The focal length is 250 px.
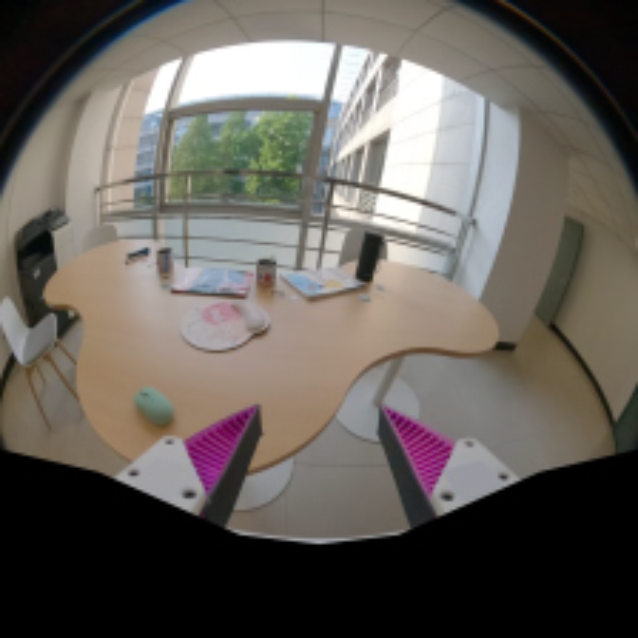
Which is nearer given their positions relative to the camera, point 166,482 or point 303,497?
point 166,482

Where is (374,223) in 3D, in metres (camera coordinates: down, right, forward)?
(-0.877, 0.511, 2.163)

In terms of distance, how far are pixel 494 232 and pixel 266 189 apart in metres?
2.032

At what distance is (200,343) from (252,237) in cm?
179.6

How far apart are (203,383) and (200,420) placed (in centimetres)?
9.5

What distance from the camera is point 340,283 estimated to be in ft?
3.164

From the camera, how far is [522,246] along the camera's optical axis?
1597 millimetres

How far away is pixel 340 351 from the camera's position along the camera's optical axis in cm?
63.7

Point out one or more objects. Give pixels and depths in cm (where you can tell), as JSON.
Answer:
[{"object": "cup", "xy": [266, 277], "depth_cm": 84.5}, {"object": "round mat", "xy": [223, 326], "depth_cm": 63.7}, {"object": "mouse", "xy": [155, 408], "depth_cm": 35.6}, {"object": "tabletop", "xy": [286, 371], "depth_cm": 54.6}, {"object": "window", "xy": [243, 149]}]

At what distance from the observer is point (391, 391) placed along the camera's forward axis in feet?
4.965

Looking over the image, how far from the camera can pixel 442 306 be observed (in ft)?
3.263

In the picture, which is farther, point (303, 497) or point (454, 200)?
point (454, 200)

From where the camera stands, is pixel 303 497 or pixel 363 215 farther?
pixel 363 215

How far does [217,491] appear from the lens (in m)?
0.072

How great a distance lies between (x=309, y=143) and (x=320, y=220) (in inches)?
27.69

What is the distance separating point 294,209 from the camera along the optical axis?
2052 mm

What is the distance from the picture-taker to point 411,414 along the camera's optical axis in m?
1.368

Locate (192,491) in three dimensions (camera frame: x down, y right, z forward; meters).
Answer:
(0.061, -0.045, 0.062)
